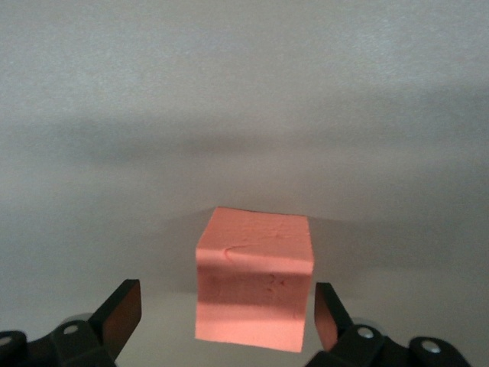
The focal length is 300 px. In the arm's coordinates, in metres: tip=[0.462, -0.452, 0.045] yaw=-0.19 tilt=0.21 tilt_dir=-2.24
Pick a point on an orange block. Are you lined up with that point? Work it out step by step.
Orange block: pixel (254, 279)
Spot straight below the gripper: (228, 298)
Error right in the image: about 0.015 m
Error up in the image: about 0.017 m
Image right, in the arm's axes = (cos(yaw), sin(yaw)) = (cos(-0.19), sin(-0.19)) = (0.982, -0.189)
Image up, in the arm's axes = (-sin(yaw), cos(yaw)) = (0.189, 0.982)
Move = error right * image right + error up * image up = 0.015 * (0.982, -0.189) + 0.017 * (0.189, 0.982) = (0.018, 0.014) m
Target = tip + move = (0.462, -0.452) + (0.018, 0.014) = (0.480, -0.438) m
Length of the move = sqrt(0.018^2 + 0.014^2) = 0.023 m
Lined up (within 0.02 m)? 0.023 >= 0.02, so no
